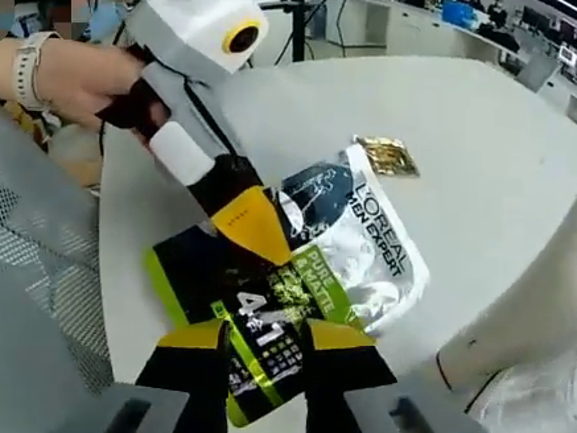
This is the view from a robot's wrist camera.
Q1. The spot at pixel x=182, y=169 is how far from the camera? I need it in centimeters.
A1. The camera is 12.5cm from the spot at pixel x=182, y=169.

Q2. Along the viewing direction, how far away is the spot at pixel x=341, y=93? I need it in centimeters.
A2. It's roughly 38.8cm from the lens.

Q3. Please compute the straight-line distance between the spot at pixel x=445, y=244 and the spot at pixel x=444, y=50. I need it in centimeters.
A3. Somewhere around 253.6cm.

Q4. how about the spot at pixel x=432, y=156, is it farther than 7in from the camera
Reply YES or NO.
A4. YES

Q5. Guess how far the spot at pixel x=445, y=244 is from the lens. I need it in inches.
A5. The depth is 8.0in.

